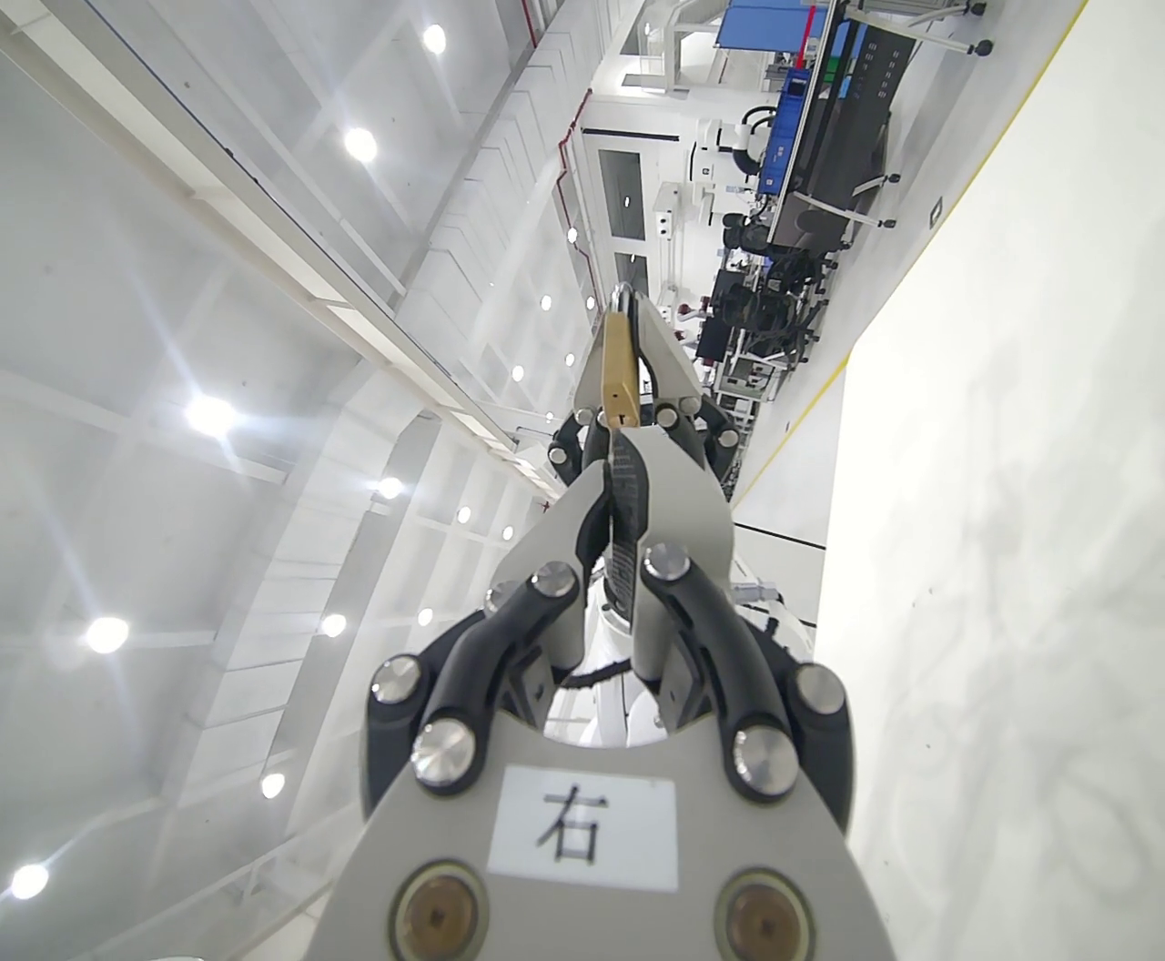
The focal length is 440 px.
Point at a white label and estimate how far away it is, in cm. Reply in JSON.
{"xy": [564, 825], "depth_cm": 5.2}
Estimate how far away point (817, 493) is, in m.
2.964
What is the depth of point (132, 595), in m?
2.425
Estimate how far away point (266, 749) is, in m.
3.226
